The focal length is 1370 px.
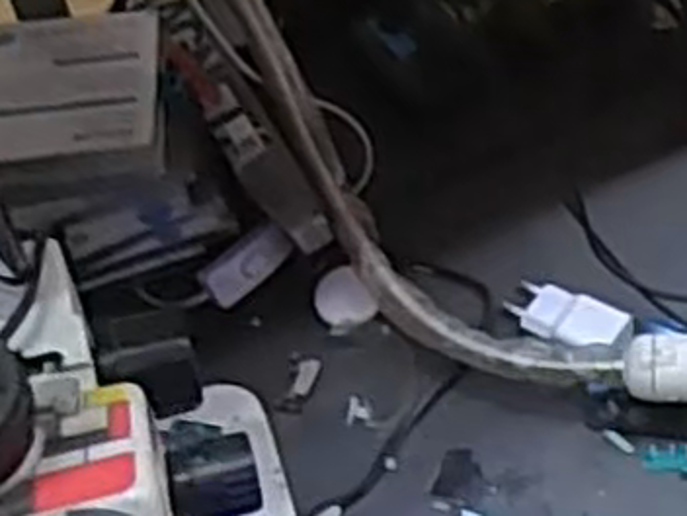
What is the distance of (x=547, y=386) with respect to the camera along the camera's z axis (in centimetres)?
77.3

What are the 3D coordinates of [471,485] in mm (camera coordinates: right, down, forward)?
(70, 124, 756)

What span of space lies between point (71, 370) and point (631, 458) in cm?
32.0

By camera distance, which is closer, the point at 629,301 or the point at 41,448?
the point at 41,448

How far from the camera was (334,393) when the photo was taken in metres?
0.79

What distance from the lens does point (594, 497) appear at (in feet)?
2.44

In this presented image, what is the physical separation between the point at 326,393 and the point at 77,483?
337 mm

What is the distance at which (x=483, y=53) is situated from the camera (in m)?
0.88

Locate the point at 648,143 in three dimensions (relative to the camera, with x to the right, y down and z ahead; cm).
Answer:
(19.9, -7.4, 87.6)

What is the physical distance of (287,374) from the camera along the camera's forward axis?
31.45 inches

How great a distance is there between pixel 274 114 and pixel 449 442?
0.22 m

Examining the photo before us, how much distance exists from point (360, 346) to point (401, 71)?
0.19 metres

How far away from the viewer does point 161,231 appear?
80.9 cm

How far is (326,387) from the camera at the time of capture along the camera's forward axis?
79.5cm

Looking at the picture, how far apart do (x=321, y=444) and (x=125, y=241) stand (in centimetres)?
15.9

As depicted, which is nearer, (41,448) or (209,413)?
(41,448)

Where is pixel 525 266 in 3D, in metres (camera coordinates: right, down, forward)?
(0.111, 0.006, 0.828)

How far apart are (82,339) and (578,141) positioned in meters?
0.39

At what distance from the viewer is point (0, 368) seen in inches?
17.26

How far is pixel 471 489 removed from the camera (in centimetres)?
75.5
